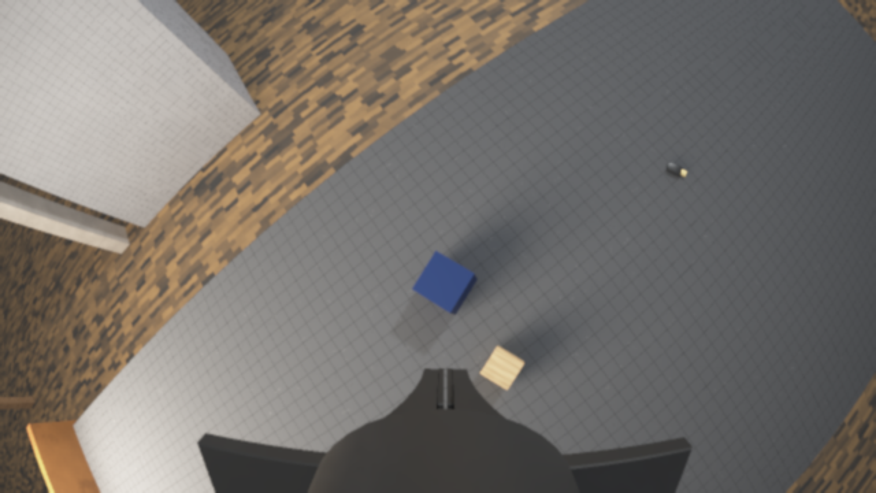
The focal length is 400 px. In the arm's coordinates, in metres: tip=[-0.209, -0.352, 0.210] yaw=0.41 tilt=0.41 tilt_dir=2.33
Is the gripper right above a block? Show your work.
Block: pixel (503, 367)
Where the gripper would land: (483, 348)
Gap right in the image: about 0.022 m
Gap up in the image: about -0.018 m
Image right, in the arm's axes = (cos(yaw), sin(yaw)) = (cos(0.41), sin(0.41)) = (0.917, 0.399)
Image up, in the arm's axes = (-sin(yaw), cos(yaw)) = (-0.399, 0.917)
Move = gap right * image right + gap up * image up = 0.022 * (0.917, 0.399) + (-0.018) * (-0.399, 0.917) = (0.027, -0.008) m
New position = tip + move = (-0.209, -0.352) + (0.027, -0.008) = (-0.182, -0.360) m
Distance to move = sqrt(0.027^2 + (-0.008)^2) = 0.028 m
Lined up (within 0.02 m)? 0.028 >= 0.02, so no
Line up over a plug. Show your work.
Plug: pixel (675, 170)
Where the gripper would land: (483, 348)
Gap right in the image: about 0.243 m
Gap up in the image: about 0.202 m
Image right, in the arm's axes = (cos(yaw), sin(yaw)) = (cos(0.41), sin(0.41)) = (0.917, 0.399)
Image up, in the arm's axes = (-sin(yaw), cos(yaw)) = (-0.399, 0.917)
Move = gap right * image right + gap up * image up = 0.243 * (0.917, 0.399) + 0.202 * (-0.399, 0.917) = (0.142, 0.282) m
New position = tip + move = (-0.209, -0.352) + (0.142, 0.282) = (-0.067, -0.070) m
Distance to move = sqrt(0.142^2 + 0.282^2) = 0.316 m
Already lined up (within 0.02 m)? 0.316 >= 0.02, so no
